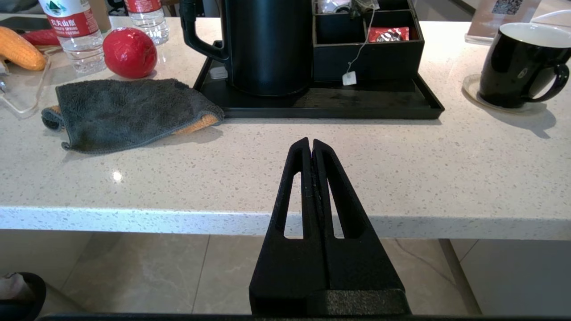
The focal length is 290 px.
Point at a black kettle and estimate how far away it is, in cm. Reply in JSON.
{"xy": [267, 44], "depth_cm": 38.3}
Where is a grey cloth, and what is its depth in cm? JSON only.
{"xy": [130, 112], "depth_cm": 36.3}
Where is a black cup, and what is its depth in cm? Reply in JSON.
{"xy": [519, 63], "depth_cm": 37.9}
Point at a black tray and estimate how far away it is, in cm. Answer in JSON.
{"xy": [321, 104], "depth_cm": 41.2}
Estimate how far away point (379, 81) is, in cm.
46.1
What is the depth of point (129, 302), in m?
1.067
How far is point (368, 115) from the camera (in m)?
0.390
